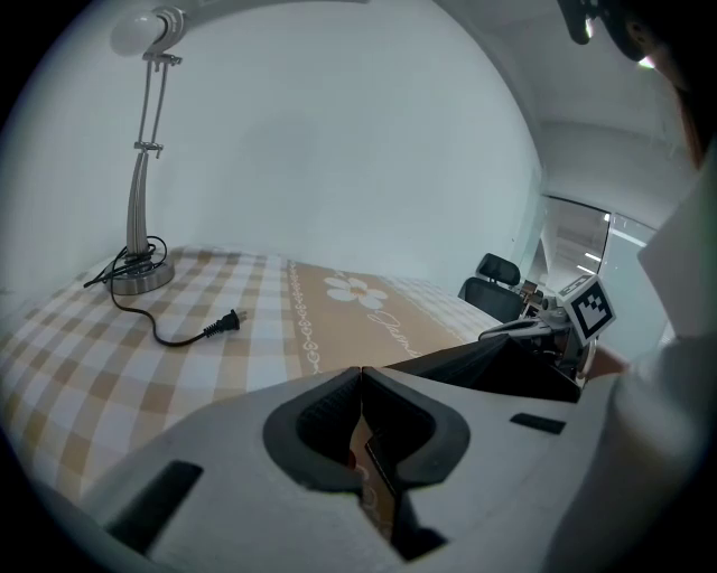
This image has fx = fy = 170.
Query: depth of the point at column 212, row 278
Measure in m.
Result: 0.290 m
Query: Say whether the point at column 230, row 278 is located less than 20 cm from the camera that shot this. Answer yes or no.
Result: No
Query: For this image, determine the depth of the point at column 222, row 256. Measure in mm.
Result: 375 mm
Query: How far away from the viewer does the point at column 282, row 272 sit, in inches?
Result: 16.7 in
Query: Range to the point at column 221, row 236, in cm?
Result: 38.5 cm
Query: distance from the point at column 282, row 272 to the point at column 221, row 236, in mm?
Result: 212 mm
